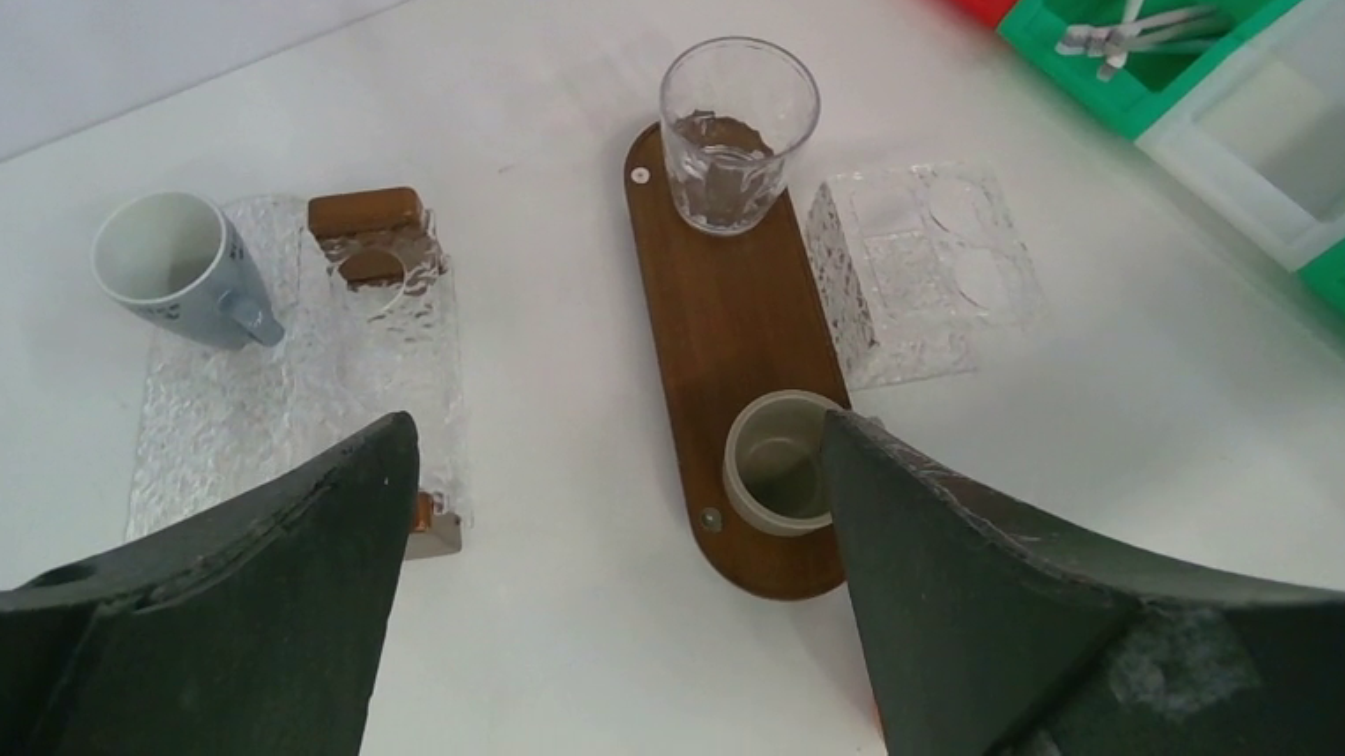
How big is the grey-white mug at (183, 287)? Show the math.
Actual span ≈ 8.4 cm
Edge pixels: (139, 199), (212, 344)
Span in pixels = √((212 − 139)² + (344 − 199)²) = 162 px
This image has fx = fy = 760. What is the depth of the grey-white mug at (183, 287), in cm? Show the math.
Distance from the camera = focal length × actual span ÷ span in pixels = 760 × 8.4 ÷ 162 = 39.4 cm
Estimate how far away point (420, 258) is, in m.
0.450
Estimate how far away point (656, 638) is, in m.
0.399
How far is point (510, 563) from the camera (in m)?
0.414
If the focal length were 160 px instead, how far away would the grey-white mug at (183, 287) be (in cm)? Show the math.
Distance from the camera = focal length × actual span ÷ span in pixels = 160 × 8.4 ÷ 162 = 8.3 cm
